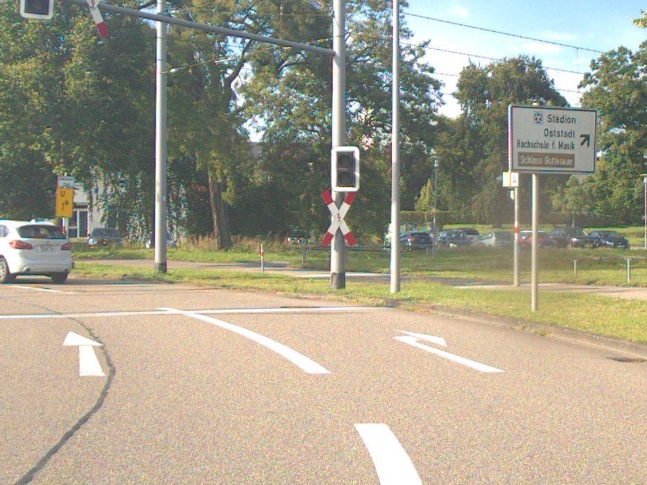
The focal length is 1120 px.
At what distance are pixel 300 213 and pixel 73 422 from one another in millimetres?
46341

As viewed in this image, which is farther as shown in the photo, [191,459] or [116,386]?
[116,386]

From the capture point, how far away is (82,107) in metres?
35.7

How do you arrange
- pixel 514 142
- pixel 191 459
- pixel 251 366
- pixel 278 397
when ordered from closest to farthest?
pixel 191 459
pixel 278 397
pixel 251 366
pixel 514 142

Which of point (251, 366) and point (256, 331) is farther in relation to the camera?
point (256, 331)

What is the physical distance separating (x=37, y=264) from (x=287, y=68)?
23.8m

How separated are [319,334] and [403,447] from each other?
8.09m

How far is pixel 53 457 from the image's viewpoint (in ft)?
23.9

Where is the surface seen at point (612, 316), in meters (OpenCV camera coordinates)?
(4.68, 1.15, 17.89)

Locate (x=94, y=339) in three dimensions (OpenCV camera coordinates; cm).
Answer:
(-299, 122, 1498)

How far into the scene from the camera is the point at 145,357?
12.9 meters

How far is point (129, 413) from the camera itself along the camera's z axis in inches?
357

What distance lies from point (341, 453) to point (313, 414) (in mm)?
1560

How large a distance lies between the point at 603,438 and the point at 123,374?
5.27 m

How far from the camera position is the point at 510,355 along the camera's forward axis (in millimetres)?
13366

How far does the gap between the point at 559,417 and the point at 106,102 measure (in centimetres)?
2979

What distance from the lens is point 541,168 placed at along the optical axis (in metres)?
19.0

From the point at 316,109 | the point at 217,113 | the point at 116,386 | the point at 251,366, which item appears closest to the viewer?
the point at 116,386

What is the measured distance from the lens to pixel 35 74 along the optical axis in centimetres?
3534

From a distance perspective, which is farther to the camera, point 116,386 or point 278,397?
point 116,386

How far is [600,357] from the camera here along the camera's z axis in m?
13.3

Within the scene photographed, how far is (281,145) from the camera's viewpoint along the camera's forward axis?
170 ft

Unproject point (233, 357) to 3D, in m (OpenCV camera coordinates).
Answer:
(-1.02, 1.25, 12.88)
